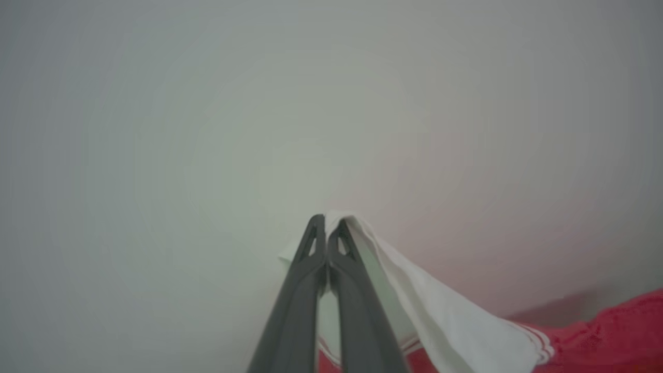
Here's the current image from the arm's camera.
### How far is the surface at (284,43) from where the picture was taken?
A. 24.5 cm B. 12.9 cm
A

